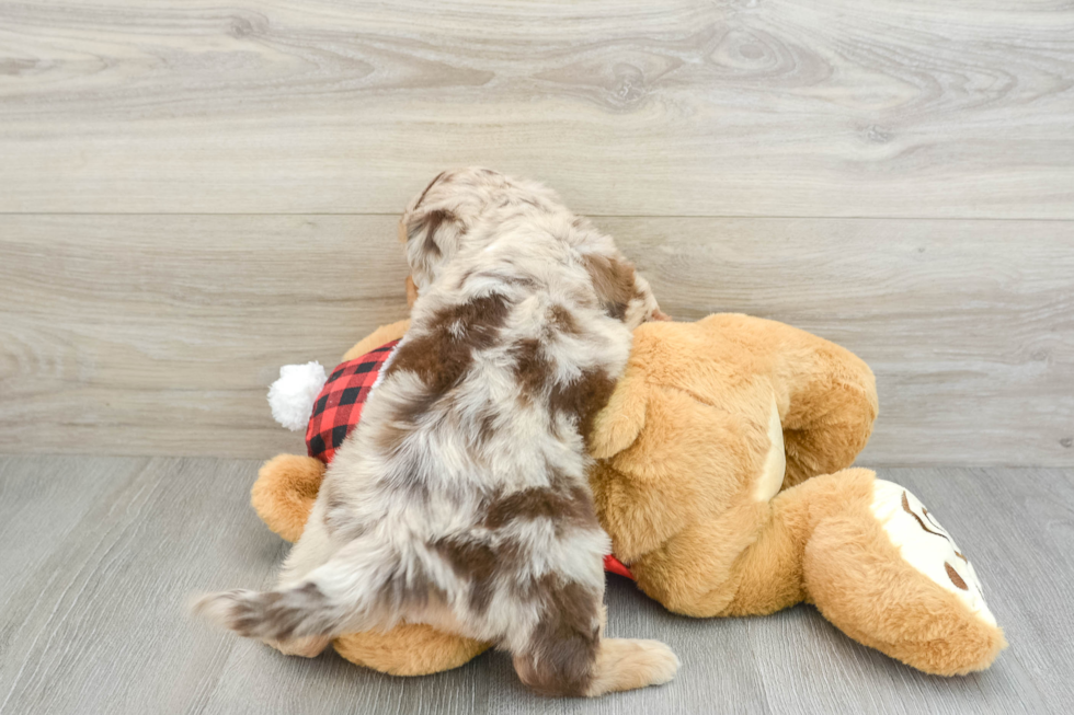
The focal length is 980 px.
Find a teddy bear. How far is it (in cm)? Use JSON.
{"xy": [707, 495], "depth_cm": 51.7}
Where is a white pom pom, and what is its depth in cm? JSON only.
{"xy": [296, 394], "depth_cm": 64.6}
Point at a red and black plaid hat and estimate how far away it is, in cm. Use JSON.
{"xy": [343, 402], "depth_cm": 59.5}
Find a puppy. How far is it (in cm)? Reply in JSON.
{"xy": [477, 453], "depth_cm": 47.1}
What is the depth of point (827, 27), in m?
0.61
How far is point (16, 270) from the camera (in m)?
0.69
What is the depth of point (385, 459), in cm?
47.4
